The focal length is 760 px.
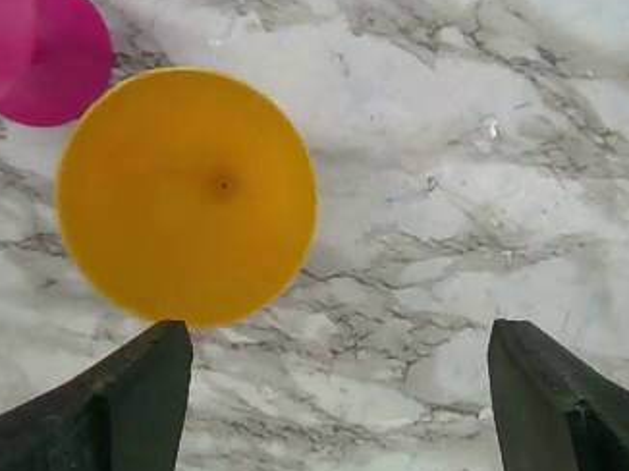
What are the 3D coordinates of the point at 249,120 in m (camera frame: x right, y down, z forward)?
(-0.021, -0.038, 0.258)

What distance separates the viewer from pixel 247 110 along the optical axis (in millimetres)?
254

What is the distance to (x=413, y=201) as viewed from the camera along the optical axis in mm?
408

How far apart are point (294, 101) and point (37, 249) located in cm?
15.7

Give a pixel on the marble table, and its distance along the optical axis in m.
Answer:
(525, 4), 0.395 m

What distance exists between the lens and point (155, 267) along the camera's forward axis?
0.26 metres

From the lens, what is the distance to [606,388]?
0.332 ft

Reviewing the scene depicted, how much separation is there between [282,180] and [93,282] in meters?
0.07

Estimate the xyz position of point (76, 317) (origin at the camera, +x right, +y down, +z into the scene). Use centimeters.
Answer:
(-12.7, 4.4, 41.7)

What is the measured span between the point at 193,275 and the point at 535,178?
22.1cm

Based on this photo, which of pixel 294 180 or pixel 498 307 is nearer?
pixel 294 180

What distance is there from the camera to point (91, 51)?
39.8 centimetres

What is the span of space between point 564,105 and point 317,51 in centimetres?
13.6

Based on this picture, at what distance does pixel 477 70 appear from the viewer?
39.9 cm

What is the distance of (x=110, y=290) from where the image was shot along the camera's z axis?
0.817 feet

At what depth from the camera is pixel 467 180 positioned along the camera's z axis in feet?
1.33

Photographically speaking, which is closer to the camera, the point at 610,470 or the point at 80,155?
the point at 610,470

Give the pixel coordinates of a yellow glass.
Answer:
[188,193]

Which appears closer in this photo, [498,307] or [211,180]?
[211,180]
